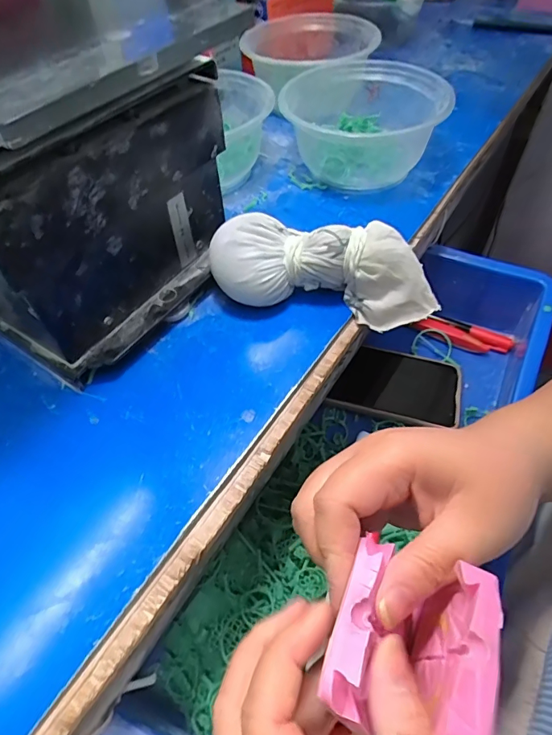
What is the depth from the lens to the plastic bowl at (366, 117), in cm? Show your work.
Opposite edges: (278, 105), (455, 105)
True size across the view ≈ 15.2 cm
Size in the image = 455 − 278 = 177 px
Focal length ≈ 450 px
Depth = focal length × true size ÷ size in the image = 450 × 15.2 ÷ 177 = 38.6 cm
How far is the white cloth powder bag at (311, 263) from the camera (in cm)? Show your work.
Opposite edges: (210, 269), (429, 285)
True size across the view ≈ 14.2 cm
Size in the image = √((429 − 210)² + (285 − 269)²) = 220 px
Depth = focal length × true size ÷ size in the image = 450 × 14.2 ÷ 220 = 29.0 cm
